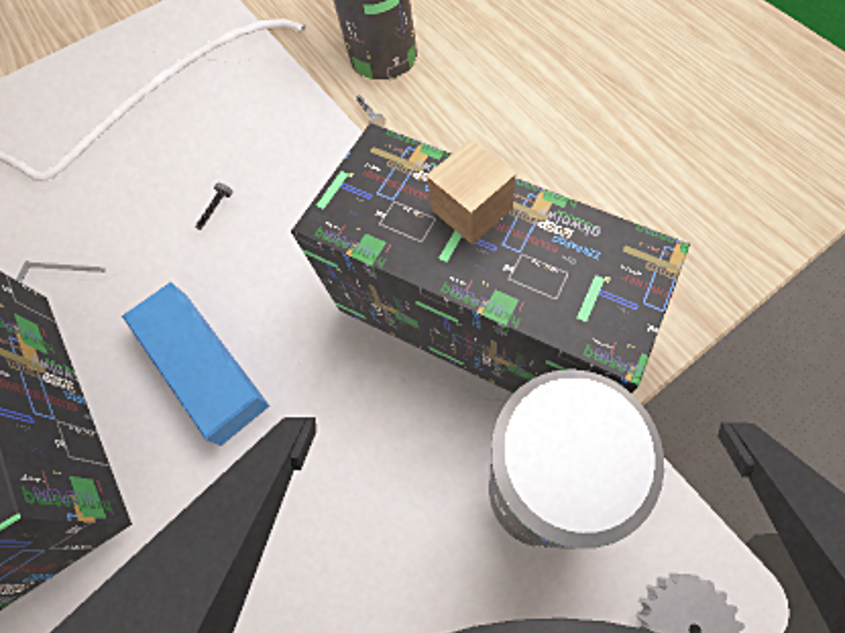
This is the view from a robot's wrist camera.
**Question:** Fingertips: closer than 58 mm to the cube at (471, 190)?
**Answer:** no

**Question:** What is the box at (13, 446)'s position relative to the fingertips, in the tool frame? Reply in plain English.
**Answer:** The arm brings its fingertips to the box at (13, 446) by translating the gripper 210 mm to the left, 72 mm down and 68 mm forward.

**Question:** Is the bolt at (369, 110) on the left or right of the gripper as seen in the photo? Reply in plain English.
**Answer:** Aligning the TCP with the bolt at (369, 110) requires a shift to the left.

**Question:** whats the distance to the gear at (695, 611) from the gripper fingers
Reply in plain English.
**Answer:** The gear at (695, 611) lies roughly 180 mm from the fingertips.

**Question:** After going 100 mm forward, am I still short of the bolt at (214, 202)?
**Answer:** yes

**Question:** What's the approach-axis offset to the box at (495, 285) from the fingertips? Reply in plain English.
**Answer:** The gripper's remaining advance to be level with the box at (495, 285) is 100 mm.

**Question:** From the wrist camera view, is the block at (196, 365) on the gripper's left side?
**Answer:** yes

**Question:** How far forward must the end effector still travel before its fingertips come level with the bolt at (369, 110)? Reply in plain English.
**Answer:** In the gripper's forward direction, the gap from the tips to the bolt at (369, 110) measures 299 mm.

